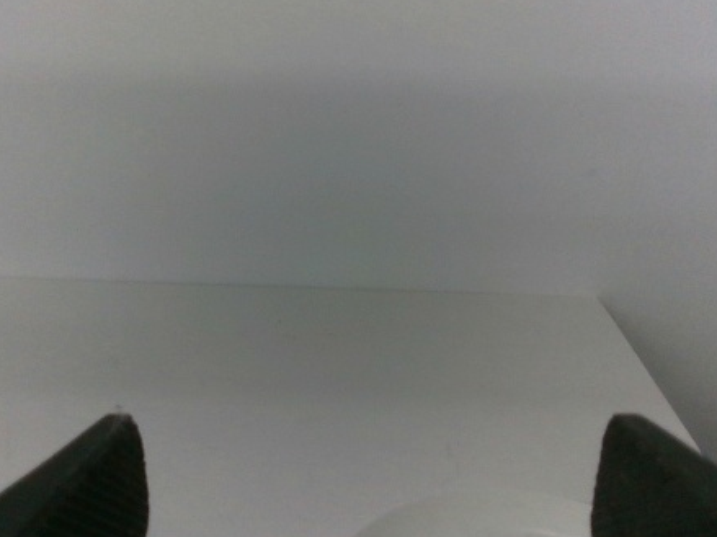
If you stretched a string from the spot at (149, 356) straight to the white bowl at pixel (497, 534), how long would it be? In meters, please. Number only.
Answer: 0.283
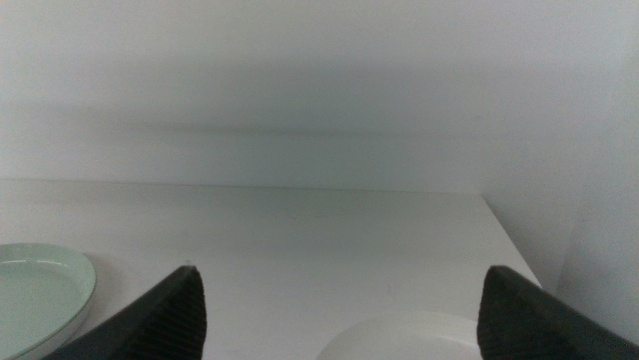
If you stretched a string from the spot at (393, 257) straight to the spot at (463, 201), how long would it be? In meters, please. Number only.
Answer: 0.195
